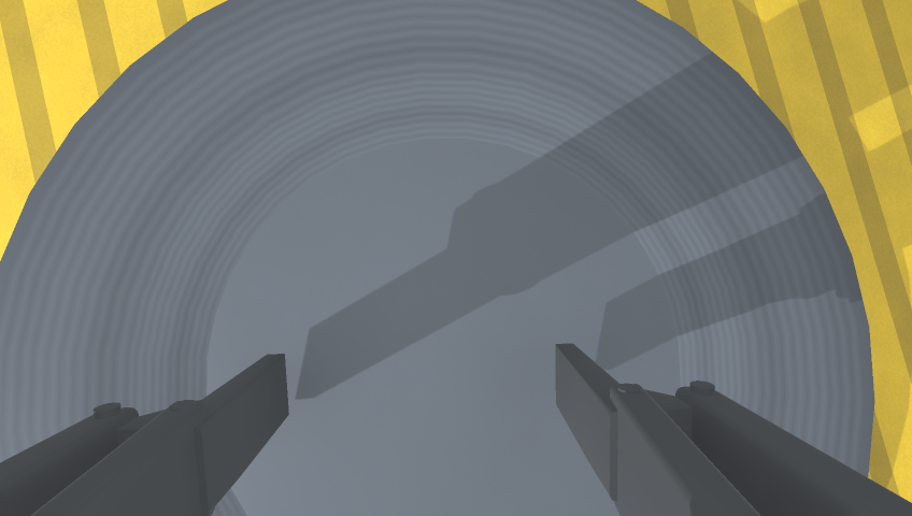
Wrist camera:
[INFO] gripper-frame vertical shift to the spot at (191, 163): 2.5 inches up
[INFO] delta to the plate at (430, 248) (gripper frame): 0.1 inches to the right, 1.5 inches up and 0.6 inches forward
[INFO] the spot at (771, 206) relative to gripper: 4.4 inches to the right, 2.0 inches up and 0.5 inches forward
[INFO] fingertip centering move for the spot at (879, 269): 6.3 inches to the right and 1.2 inches up
